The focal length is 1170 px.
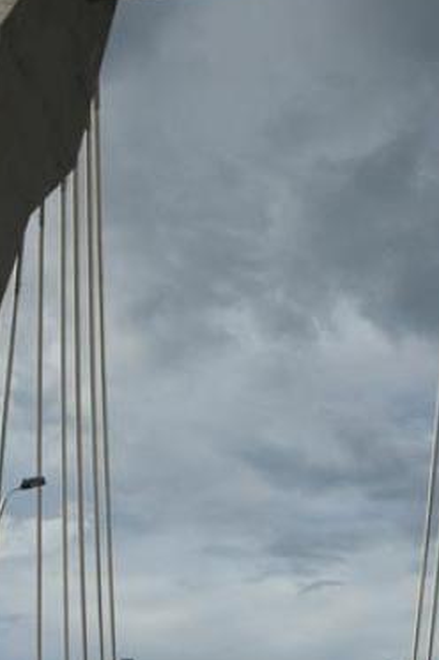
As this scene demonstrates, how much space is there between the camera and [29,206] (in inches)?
827

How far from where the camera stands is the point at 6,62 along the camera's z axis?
1985 cm

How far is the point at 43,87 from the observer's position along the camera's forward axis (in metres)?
21.3

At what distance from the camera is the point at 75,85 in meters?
23.0

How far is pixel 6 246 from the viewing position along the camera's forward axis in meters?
19.9

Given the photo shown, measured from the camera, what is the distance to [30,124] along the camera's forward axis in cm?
2086

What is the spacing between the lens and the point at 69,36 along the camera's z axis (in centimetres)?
2267

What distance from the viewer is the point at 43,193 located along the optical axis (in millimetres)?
21869
